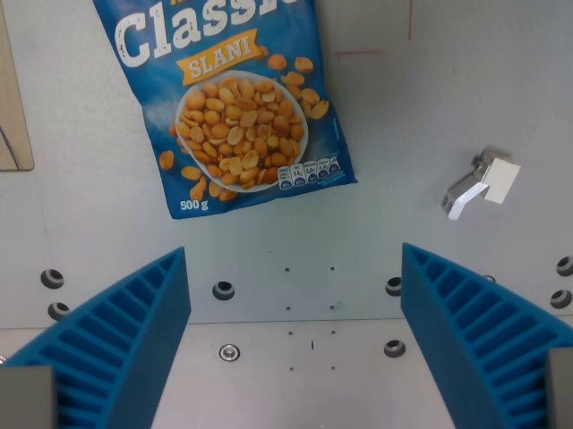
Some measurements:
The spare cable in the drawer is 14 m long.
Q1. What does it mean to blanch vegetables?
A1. Boil briefly, then chill quickly

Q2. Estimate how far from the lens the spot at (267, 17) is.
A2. 12.6 in

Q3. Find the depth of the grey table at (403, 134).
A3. 15.2 in

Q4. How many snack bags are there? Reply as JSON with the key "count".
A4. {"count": 1}

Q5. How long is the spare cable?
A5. 14 m

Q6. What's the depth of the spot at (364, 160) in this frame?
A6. 15.5 in

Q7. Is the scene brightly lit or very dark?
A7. Brightly lit

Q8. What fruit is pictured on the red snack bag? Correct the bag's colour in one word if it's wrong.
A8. Blue

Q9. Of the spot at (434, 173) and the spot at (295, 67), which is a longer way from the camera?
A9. the spot at (434, 173)

